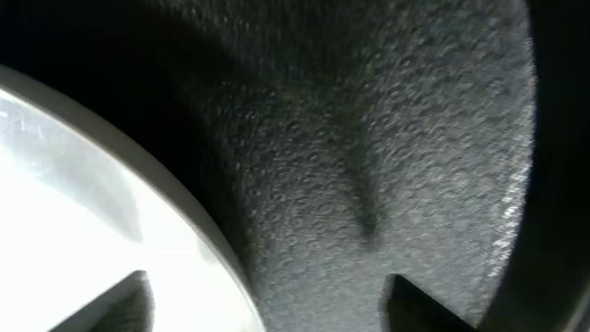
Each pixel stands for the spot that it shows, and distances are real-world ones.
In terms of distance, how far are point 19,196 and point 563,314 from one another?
0.557ft

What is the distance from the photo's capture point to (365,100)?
0.09 m

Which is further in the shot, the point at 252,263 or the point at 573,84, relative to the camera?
the point at 252,263

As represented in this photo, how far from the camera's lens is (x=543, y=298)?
121 mm

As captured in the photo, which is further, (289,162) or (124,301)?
(289,162)

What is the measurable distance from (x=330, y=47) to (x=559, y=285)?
0.334 ft

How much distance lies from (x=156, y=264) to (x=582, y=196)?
0.395 feet

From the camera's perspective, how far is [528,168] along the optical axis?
9.8cm

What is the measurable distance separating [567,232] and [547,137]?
32 mm

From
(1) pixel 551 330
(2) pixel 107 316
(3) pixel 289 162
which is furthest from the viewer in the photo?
(1) pixel 551 330

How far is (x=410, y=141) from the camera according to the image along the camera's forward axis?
0.09 meters

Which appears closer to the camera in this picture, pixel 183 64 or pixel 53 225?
pixel 183 64

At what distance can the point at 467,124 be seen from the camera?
0.09 meters

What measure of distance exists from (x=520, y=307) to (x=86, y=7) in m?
0.15

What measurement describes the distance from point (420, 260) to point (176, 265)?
0.07m

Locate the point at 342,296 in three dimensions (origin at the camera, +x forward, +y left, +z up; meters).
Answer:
(0.120, -0.015, -0.042)

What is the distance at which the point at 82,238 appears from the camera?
0.350ft

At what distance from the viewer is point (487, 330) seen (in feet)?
0.42

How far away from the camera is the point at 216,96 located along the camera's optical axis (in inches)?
3.44

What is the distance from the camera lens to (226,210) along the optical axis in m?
0.10

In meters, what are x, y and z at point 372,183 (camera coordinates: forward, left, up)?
(0.099, -0.020, -0.005)

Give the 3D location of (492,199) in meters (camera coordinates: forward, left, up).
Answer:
(0.102, -0.052, -0.009)

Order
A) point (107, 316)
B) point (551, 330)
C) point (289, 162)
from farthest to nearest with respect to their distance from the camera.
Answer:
point (551, 330), point (289, 162), point (107, 316)
